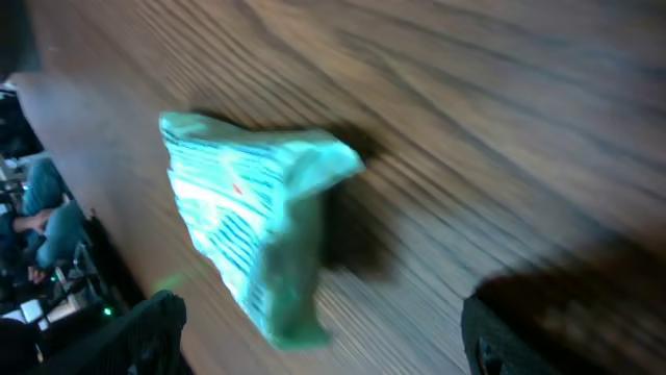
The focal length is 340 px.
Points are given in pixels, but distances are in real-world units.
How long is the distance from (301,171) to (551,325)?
0.244ft

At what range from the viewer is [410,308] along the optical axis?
11.3 cm

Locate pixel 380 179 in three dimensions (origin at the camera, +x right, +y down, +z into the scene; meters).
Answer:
(0.016, -0.002, 0.106)

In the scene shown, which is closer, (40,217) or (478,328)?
(478,328)

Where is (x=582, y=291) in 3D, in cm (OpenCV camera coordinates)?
(5.7, 2.4, 7.6)

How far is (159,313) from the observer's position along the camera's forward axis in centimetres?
8.6

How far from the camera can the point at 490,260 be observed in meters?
0.089

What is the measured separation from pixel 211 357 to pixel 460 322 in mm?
256

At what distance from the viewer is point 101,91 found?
0.902ft

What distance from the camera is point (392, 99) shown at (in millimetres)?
94

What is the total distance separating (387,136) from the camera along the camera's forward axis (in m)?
0.099

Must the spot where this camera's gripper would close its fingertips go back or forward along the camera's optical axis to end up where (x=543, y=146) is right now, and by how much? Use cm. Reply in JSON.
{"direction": "back", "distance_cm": 2.2}

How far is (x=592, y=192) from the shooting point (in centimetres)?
6.9

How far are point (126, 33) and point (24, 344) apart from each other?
32.0 centimetres

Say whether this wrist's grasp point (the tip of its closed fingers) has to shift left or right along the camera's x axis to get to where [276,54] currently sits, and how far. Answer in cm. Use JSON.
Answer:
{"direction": "left", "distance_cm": 1.9}

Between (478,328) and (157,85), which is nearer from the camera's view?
(478,328)

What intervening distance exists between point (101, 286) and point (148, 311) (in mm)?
408

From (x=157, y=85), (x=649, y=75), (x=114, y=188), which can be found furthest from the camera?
(x=114, y=188)

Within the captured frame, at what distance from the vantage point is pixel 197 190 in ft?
0.444

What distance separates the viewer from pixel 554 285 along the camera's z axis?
0.260 feet

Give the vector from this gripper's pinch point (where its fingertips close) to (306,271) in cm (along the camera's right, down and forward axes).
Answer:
(-0.8, -0.6, 2.0)

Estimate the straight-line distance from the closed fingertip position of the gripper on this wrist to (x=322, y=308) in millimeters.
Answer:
58

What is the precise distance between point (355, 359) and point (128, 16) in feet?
0.734

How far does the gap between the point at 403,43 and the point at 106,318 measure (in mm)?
443

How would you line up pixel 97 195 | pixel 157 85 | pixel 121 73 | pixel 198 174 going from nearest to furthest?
pixel 198 174 < pixel 157 85 < pixel 121 73 < pixel 97 195

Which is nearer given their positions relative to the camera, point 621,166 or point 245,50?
point 621,166

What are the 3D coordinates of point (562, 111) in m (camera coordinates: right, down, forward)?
(0.047, -0.015, 0.068)
